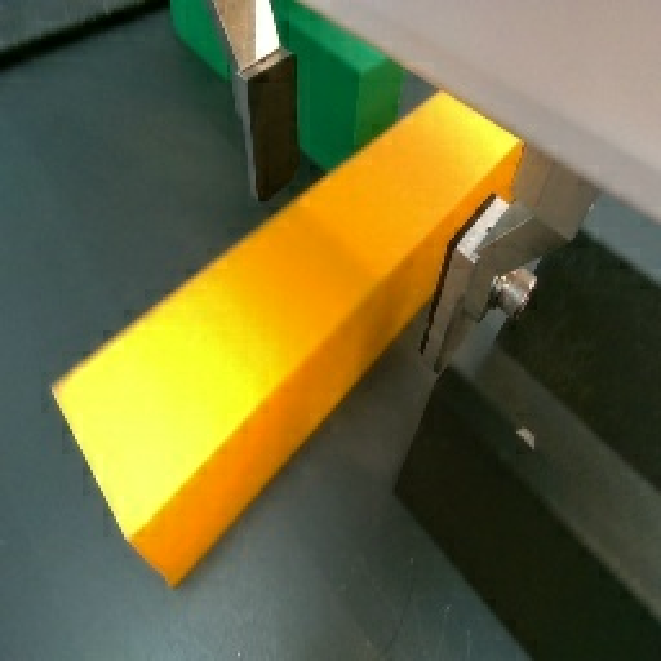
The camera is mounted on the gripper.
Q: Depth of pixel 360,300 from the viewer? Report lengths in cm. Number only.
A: 11.4
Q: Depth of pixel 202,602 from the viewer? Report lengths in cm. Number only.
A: 11.0
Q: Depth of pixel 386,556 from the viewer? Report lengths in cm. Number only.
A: 11.8
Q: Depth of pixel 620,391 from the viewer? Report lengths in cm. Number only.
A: 12.8
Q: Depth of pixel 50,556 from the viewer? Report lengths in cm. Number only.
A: 11.3
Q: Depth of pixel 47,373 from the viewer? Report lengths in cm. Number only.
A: 14.1
